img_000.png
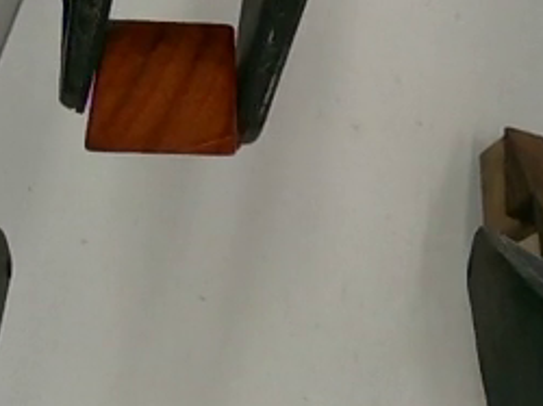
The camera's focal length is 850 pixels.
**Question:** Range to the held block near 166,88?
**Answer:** 18 cm.

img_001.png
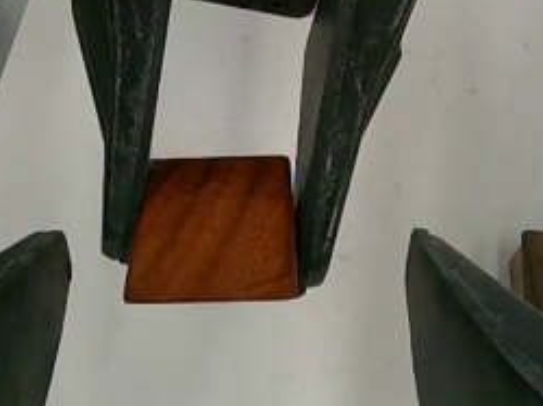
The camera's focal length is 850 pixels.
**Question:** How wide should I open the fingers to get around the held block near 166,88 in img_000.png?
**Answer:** 3 cm.

